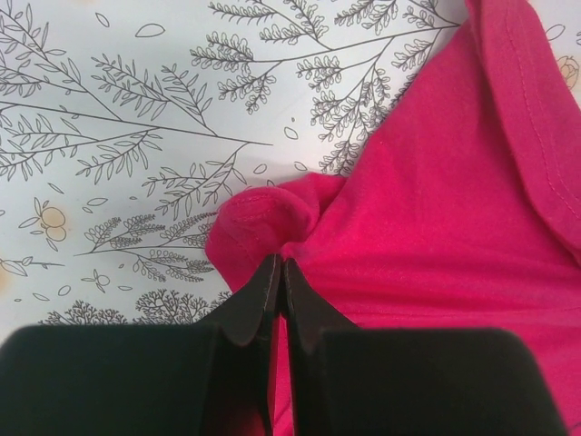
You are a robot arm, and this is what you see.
Question: which is nearer, the spot at (163, 299) or the spot at (503, 72)
(A) the spot at (163, 299)
(B) the spot at (503, 72)
Answer: B

Question: distance camera the spot at (255, 161)
(A) 4 inches
(B) 9 inches
(C) 6 inches
(D) 14 inches
Answer: C

Question: Guess how far the spot at (76, 139) is from the lens. In inches, please. Roughly is fine.
Answer: 6 inches.

Question: What distance separates the spot at (503, 72) from the spot at (244, 220)?
(A) 5 inches
(B) 3 inches
(C) 8 inches
(D) 2 inches
Answer: A

Question: Depth estimate for the spot at (244, 220), please.
(A) 2 inches
(B) 6 inches
(C) 1 inch
(D) 4 inches
Answer: B

Question: Camera distance of the spot at (237, 143)?
(A) 18 inches
(B) 11 inches
(C) 6 inches
Answer: C

Question: How far into the scene is the spot at (388, 242), counting from the camera?
(A) 7 inches
(B) 11 inches
Answer: A

